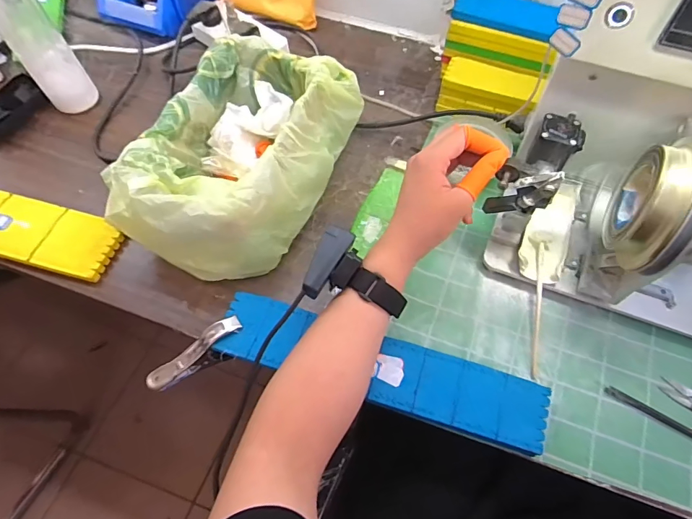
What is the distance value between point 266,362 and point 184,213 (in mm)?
172

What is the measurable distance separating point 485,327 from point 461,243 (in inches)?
4.47

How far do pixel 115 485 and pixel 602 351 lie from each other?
1.124 m

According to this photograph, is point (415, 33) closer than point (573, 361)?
No

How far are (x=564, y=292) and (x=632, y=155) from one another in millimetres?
159

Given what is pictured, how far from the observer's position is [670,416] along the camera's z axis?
395 millimetres

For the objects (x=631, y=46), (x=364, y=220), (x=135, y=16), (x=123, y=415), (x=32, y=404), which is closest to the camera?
(x=631, y=46)

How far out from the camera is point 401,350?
0.429 meters

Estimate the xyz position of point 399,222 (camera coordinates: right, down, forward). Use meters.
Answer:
(0.052, -0.034, 0.404)

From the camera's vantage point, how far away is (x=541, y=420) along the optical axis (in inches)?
15.44

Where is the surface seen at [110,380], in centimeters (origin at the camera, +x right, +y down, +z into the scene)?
(-59.6, 31.2, 110.1)

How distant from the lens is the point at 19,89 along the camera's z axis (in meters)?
0.636

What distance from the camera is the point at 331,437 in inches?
14.19

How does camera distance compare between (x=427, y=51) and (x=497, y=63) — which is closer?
(x=497, y=63)

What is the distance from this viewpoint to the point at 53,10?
0.735 metres

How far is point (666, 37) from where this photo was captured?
349mm

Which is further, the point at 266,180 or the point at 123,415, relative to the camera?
the point at 123,415

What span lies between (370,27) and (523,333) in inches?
22.57

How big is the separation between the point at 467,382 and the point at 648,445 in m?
0.189

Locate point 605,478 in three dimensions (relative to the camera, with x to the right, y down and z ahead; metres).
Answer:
(0.250, 0.211, 0.379)

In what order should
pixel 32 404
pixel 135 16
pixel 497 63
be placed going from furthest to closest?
pixel 32 404, pixel 135 16, pixel 497 63

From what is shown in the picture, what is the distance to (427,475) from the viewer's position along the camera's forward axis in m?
0.455

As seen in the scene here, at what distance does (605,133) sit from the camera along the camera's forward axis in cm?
45.8
